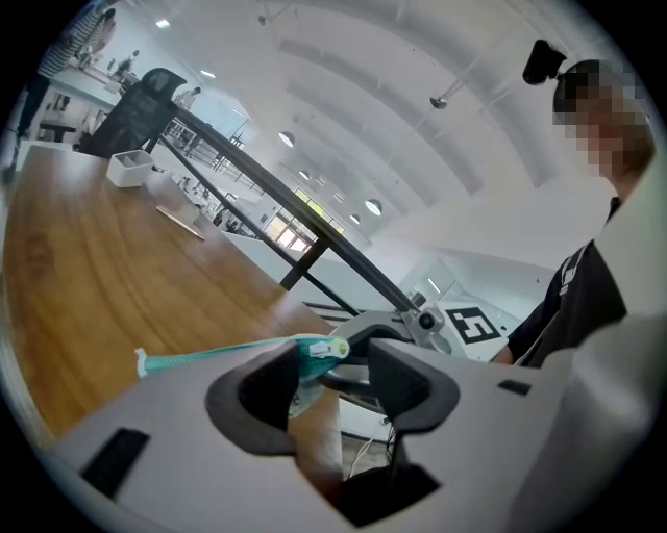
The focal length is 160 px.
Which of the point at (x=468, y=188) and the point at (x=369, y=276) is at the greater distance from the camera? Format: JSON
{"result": "point at (x=468, y=188)"}
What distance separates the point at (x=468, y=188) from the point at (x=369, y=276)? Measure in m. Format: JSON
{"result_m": 3.58}
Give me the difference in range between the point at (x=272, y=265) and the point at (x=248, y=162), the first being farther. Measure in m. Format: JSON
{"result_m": 1.52}
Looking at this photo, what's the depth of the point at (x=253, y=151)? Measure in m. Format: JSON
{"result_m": 4.60}
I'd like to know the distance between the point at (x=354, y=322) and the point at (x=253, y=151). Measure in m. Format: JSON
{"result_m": 6.71}
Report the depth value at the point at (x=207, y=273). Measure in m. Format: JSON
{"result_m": 0.32}
